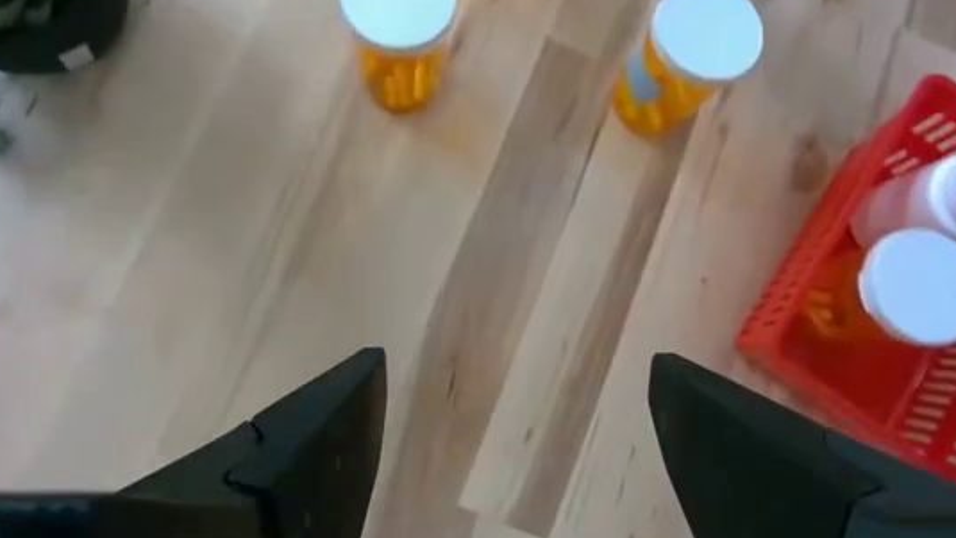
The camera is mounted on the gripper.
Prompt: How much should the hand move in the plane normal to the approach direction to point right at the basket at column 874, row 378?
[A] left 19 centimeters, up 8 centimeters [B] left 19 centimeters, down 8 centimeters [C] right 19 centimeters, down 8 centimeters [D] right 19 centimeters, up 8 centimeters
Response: C

